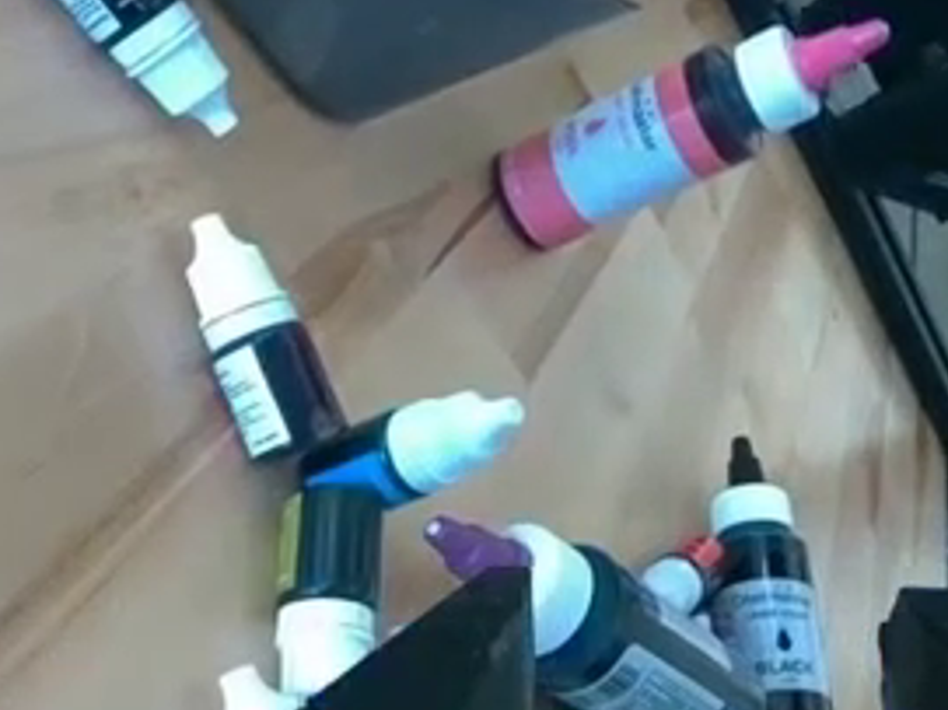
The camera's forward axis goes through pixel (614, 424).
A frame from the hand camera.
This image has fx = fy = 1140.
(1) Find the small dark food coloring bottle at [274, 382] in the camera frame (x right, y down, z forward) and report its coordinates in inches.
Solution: (-2.1, -0.2, 7.0)
